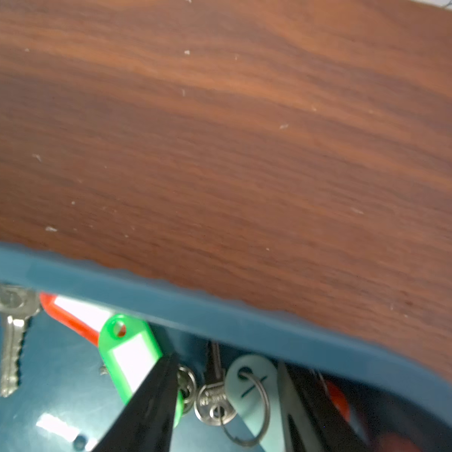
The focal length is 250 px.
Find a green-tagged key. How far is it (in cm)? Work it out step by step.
Position in the image: (129, 347)
Opposite edges: (105, 366), (156, 342)
Apparent span = sqrt((156 - 105)^2 + (366 - 342)^2) = 56 px
True span ≈ 2.3 cm
Distance from the camera = focal length * true span / apparent span = 250 * 2.3 / 56 = 10.3 cm
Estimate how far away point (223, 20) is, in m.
0.128
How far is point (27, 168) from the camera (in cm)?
12.5
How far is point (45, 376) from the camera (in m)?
0.114
